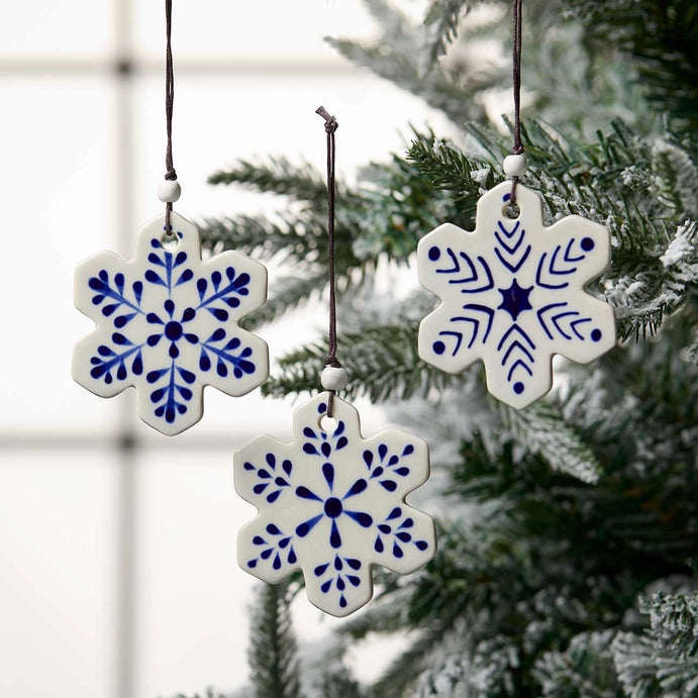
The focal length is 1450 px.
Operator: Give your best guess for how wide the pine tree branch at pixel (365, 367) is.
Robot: about 29 millimeters
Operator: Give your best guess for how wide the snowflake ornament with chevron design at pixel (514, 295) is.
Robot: about 74 millimeters
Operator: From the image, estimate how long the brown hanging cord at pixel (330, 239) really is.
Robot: about 117 millimeters
